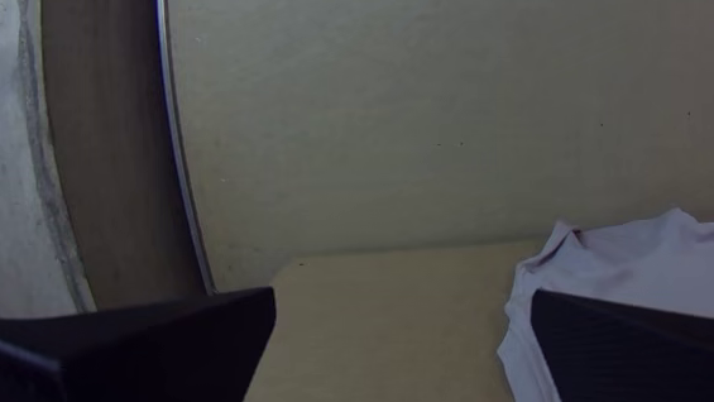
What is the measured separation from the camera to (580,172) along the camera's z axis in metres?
0.52

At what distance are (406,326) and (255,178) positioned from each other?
12.90 inches

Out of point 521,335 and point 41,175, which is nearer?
point 521,335

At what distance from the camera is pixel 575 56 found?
48.6 centimetres

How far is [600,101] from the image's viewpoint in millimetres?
493

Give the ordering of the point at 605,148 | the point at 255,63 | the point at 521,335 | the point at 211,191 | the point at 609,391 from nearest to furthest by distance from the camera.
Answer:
the point at 609,391
the point at 521,335
the point at 605,148
the point at 255,63
the point at 211,191

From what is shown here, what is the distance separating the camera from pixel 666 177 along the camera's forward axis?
49.1 centimetres

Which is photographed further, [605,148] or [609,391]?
[605,148]

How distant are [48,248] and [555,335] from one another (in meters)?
0.59

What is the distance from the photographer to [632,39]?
1.513 ft

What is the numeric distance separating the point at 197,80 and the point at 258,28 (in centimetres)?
11.8

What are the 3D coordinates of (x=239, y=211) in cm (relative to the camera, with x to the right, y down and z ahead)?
(-17.6, 1.7, 63.8)

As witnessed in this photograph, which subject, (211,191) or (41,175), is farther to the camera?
(211,191)

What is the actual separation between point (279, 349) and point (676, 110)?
0.57 meters

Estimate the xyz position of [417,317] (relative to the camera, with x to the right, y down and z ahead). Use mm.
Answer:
(56, 112, 406)

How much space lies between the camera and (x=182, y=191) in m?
0.64

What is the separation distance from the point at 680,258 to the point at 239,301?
468 mm

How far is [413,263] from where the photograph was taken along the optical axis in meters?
0.53

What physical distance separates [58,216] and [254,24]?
362 mm

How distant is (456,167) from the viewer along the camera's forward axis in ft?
1.83

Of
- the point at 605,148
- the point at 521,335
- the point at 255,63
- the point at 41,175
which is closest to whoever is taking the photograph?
the point at 521,335

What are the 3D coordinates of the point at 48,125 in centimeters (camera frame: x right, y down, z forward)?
(-38.1, -8.7, 43.1)

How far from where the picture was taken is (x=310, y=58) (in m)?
0.55
